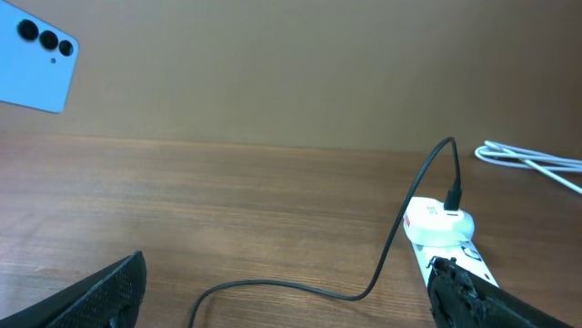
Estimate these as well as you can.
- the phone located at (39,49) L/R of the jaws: left
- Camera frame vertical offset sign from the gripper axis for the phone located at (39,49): up
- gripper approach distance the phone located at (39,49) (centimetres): 17.6
